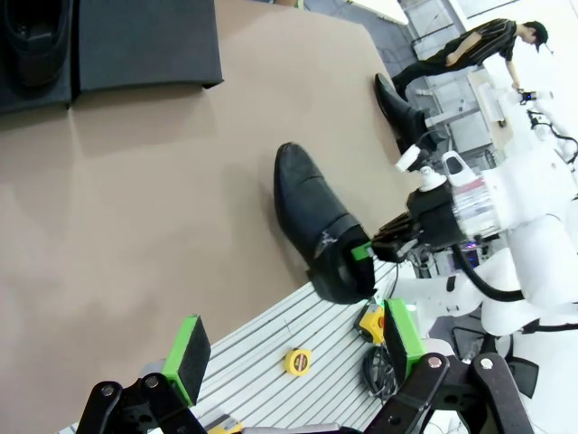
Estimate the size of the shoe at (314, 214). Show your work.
Physical size ≈ 27.1 cm
Edges: (279, 149), (361, 299)
Apparent size = √((361 − 279)² + (299 − 149)²) = 171 px
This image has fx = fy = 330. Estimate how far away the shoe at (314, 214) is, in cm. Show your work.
Depth = focal length × physical size / apparent size = 330 × 27.1 / 171 = 52.3 cm
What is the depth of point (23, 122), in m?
0.31
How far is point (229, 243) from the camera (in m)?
0.48
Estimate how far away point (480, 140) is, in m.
3.45
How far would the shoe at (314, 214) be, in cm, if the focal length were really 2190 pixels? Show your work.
Depth = focal length × physical size / apparent size = 2190 × 27.1 / 171 = 347.1 cm
